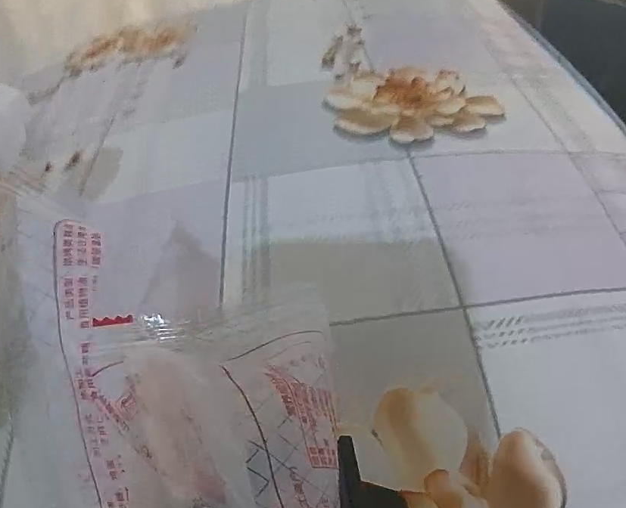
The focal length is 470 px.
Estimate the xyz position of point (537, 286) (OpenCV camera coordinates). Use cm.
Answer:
(10.0, 1.1, 19.3)

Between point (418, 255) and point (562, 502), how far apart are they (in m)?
0.122

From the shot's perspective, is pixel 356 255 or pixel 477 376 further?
pixel 356 255

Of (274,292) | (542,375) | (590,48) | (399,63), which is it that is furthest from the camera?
(590,48)

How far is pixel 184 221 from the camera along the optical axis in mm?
242

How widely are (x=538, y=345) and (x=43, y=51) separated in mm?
1297

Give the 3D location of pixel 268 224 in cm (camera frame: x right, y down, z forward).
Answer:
(-2.2, -1.5, 23.3)

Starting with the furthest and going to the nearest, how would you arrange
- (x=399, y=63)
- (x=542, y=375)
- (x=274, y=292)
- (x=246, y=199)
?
(x=399, y=63)
(x=246, y=199)
(x=274, y=292)
(x=542, y=375)

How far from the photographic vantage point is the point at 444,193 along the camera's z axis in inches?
9.31

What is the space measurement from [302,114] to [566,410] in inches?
9.08

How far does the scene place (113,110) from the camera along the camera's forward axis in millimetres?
333

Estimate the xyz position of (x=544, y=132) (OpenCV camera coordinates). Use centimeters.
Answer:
(14.6, -8.4, 27.0)

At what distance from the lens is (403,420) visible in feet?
0.517

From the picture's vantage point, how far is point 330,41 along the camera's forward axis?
1.208 feet

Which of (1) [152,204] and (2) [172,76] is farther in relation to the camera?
(2) [172,76]

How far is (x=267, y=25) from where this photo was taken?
401mm

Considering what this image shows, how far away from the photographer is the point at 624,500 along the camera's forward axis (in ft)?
0.415

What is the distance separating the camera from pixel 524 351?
0.172 metres

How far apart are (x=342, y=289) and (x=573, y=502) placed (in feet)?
0.415

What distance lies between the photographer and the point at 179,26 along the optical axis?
428 millimetres

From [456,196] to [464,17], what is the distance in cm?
26.6

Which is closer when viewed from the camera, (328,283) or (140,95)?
(328,283)

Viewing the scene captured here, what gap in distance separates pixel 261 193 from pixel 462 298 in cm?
11.9
